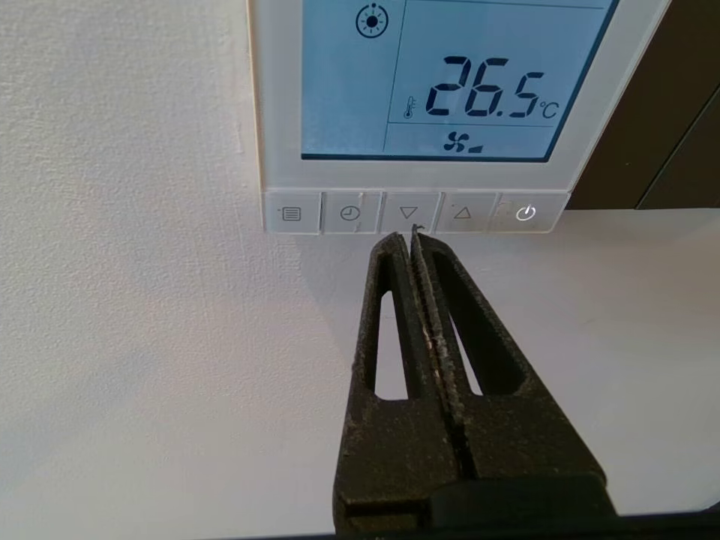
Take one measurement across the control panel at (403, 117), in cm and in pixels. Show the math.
Physical size ≈ 8.2 cm
Edge pixels: (257, 117), (610, 117)
Size in the image = 610 − 257 = 353 px
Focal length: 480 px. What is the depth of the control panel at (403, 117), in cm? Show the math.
Distance from the camera = focal length × physical size / size in the image = 480 × 8.2 / 353 = 11.2 cm
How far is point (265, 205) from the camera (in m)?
0.12
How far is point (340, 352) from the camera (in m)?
0.21
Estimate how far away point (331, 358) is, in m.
0.21
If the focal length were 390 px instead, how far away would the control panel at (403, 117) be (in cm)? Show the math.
Distance from the camera = focal length × physical size / size in the image = 390 × 8.2 / 353 = 9.1 cm
